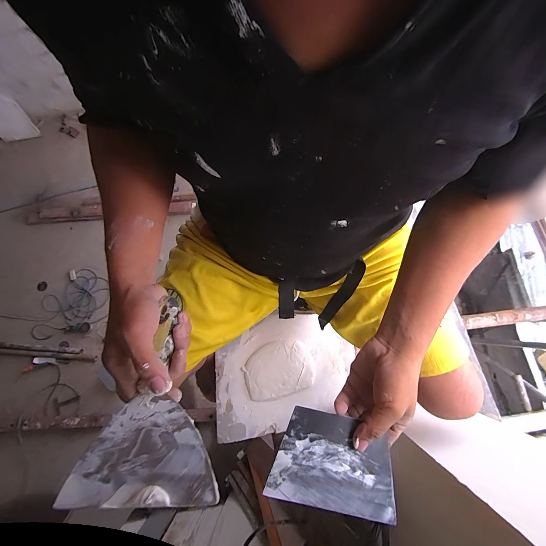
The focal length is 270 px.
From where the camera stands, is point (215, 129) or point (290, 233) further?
point (290, 233)

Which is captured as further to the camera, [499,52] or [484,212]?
[484,212]

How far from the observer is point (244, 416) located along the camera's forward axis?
802mm

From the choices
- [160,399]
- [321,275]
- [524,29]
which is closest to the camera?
[524,29]

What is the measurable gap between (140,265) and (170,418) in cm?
17.1

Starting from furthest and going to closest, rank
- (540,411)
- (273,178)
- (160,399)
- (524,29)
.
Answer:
(540,411)
(160,399)
(273,178)
(524,29)

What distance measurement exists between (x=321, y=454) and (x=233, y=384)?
1.770 feet

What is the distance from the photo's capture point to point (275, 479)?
311 mm

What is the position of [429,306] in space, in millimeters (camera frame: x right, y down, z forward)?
(185, 40, 321)

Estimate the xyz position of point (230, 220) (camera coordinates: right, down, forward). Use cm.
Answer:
(-5.2, -6.4, 33.3)

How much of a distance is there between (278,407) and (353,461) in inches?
20.93

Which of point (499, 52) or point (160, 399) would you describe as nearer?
point (499, 52)

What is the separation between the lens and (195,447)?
262 mm

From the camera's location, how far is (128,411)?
27.7cm

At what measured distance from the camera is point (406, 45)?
134 millimetres

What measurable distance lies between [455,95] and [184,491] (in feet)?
1.201

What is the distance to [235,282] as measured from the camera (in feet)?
1.630

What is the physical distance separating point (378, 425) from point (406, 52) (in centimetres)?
33.3

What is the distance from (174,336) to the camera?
1.006 ft

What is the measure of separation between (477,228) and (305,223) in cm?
19.3

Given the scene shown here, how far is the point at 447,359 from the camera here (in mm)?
455

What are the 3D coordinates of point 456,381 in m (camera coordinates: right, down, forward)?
(0.308, 0.182, 0.455)

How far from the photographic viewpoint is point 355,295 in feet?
1.582
